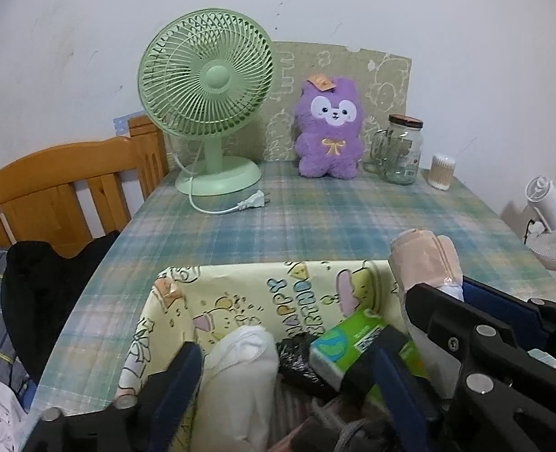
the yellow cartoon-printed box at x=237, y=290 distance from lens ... 17.3cm
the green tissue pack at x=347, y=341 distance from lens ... 14.8cm
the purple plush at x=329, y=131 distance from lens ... 51.5cm
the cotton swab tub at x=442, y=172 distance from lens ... 52.8cm
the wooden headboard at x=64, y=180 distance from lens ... 59.8cm
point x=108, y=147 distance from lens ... 57.1cm
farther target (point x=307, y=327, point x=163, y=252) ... point x=163, y=252
